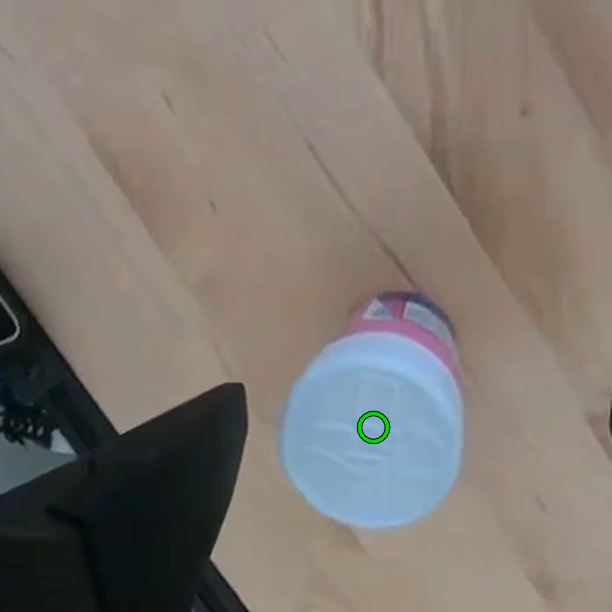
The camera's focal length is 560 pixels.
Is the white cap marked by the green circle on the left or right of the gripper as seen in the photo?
Left

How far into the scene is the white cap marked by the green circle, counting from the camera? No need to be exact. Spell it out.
Eleven centimetres

